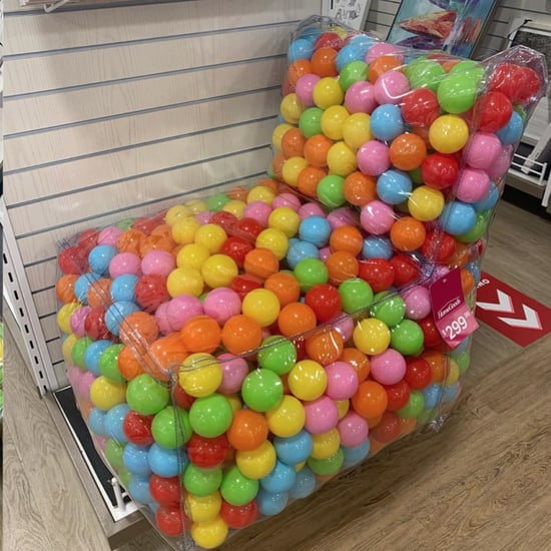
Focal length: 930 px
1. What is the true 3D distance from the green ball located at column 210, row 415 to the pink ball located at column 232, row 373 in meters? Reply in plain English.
From the green ball located at column 210, row 415 to the pink ball located at column 232, row 373 it is 0.08 m.
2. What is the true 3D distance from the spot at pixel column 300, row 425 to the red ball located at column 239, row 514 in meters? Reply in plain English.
From the spot at pixel column 300, row 425 to the red ball located at column 239, row 514 it is 0.19 m.
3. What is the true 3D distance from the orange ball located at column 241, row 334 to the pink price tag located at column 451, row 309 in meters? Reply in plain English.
From the orange ball located at column 241, row 334 to the pink price tag located at column 451, row 309 it is 0.43 m.
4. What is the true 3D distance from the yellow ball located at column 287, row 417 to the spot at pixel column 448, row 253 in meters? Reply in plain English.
From the yellow ball located at column 287, row 417 to the spot at pixel column 448, row 253 it is 0.45 m.
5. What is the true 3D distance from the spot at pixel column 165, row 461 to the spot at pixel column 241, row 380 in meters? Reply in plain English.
From the spot at pixel column 165, row 461 to the spot at pixel column 241, row 380 it is 0.18 m.
